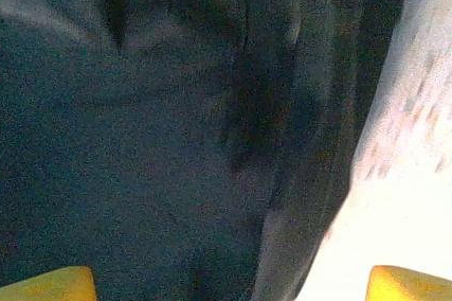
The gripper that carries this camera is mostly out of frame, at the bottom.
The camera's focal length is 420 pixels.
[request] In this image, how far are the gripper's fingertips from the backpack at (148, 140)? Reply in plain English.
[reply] About 11.6 cm.
